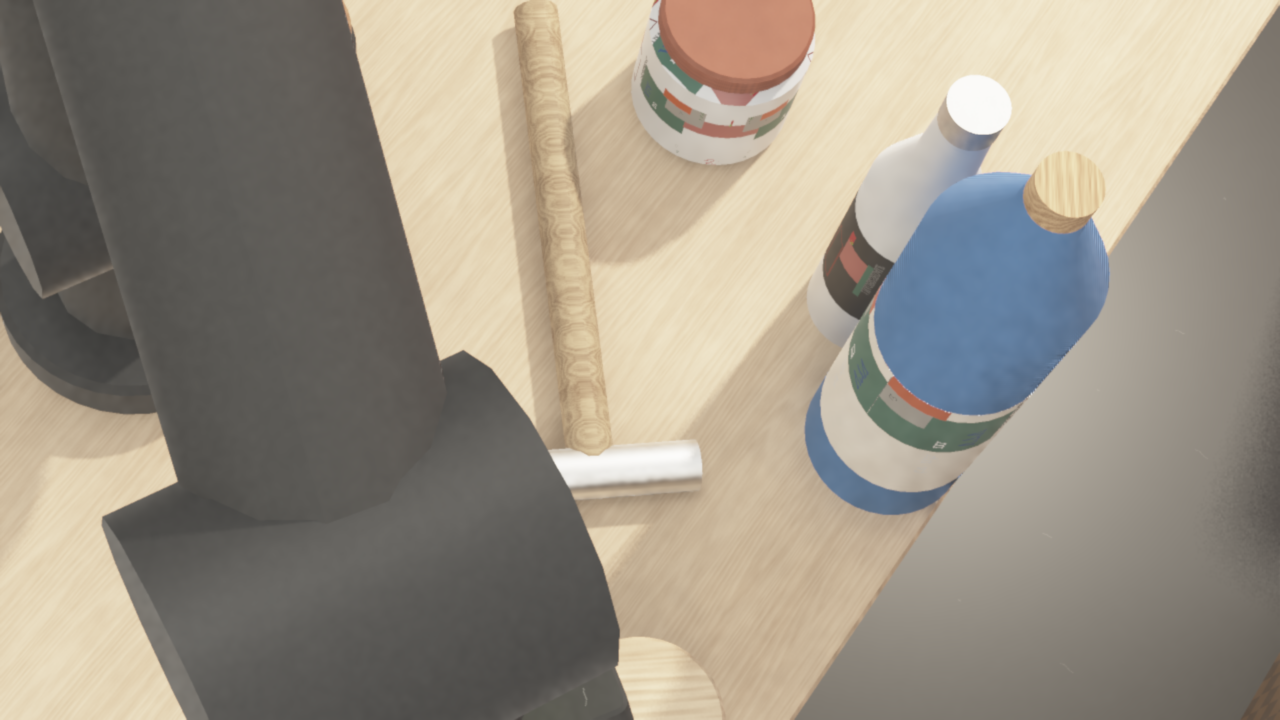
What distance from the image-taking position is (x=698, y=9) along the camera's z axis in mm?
1165

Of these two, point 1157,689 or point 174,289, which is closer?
point 174,289

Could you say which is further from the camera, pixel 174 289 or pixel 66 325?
pixel 66 325

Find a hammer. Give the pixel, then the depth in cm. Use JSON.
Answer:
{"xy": [574, 290], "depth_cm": 117.4}

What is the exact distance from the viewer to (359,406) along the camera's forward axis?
0.606m

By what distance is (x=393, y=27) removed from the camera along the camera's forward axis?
1244 mm

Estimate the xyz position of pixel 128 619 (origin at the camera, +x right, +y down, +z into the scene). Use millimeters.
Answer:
(-253, 128, 1103)

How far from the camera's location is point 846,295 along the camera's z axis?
1.162 metres

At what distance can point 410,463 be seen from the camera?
24.31 inches

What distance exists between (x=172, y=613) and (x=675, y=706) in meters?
0.459

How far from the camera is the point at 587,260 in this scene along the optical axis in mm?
1187

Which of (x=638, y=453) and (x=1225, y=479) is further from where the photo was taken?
(x=1225, y=479)

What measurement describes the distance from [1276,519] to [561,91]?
0.944 meters

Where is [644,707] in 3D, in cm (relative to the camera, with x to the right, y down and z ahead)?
(0.2, 15.8, 101.7)

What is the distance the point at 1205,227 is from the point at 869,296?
3.078ft

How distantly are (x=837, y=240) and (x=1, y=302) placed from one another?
16.69 inches

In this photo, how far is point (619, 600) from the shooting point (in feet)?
3.747

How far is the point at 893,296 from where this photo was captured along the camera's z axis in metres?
1.013
